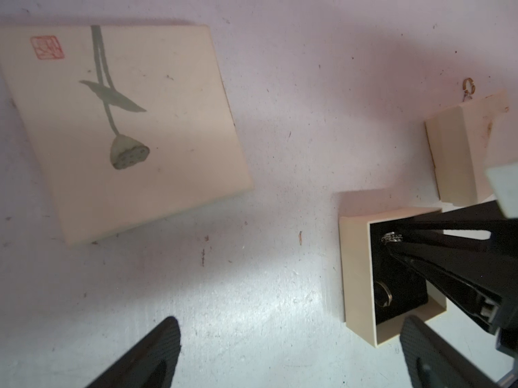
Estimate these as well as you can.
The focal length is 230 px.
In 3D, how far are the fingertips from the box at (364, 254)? 9.1 cm
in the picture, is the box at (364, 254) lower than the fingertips no
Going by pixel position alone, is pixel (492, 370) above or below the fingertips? below
